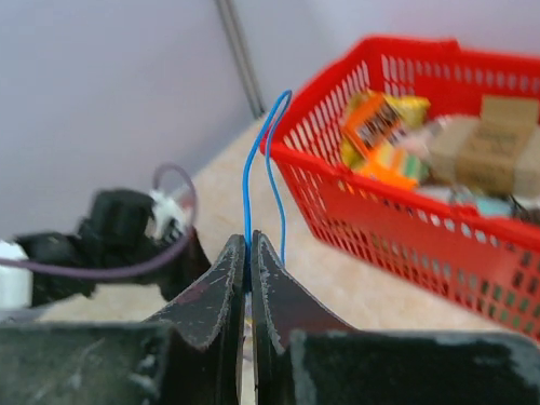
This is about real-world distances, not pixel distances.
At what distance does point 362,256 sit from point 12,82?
631 millimetres

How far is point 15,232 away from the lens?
29.70 inches

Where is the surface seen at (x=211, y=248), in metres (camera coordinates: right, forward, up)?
(-0.111, 0.803, -0.087)

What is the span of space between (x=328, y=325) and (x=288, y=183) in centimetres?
57.4

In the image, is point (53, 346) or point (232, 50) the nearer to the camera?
point (53, 346)

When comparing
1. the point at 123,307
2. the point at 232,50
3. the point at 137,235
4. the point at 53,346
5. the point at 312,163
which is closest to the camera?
the point at 53,346

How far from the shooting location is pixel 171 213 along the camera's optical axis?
0.544 m

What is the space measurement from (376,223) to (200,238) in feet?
1.257

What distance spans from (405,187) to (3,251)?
0.519 meters

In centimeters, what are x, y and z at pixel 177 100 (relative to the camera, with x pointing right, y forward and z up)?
(-20.3, 92.0, 22.4)

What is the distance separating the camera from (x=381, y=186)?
19.19 inches

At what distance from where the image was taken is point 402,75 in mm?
723

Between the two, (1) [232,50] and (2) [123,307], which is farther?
(1) [232,50]

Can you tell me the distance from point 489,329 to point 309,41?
607 mm

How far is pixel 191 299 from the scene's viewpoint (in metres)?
0.089

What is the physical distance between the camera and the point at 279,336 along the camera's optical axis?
0.067m

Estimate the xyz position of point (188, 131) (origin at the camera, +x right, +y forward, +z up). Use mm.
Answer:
(-189, 973, 166)

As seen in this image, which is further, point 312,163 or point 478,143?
point 478,143

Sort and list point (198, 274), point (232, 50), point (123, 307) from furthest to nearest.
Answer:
point (232, 50) > point (123, 307) > point (198, 274)

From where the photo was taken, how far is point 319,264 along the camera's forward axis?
720 millimetres

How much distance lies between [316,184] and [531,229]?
26.9 cm

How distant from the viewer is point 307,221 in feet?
2.343

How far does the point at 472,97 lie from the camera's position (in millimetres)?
664
